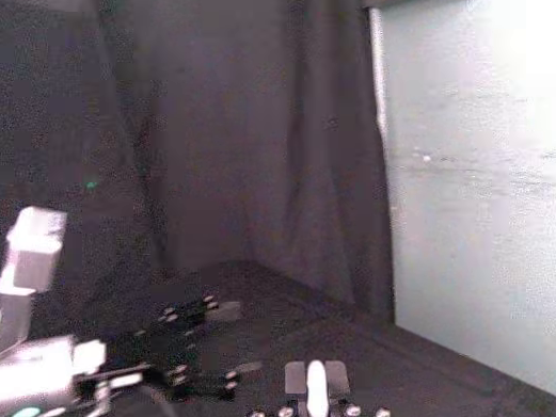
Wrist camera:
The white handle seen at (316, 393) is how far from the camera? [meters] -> 0.141
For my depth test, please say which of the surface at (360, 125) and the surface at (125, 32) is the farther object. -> surface at (360, 125)
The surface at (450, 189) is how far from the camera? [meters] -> 0.800
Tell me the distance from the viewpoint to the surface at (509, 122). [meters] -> 0.684
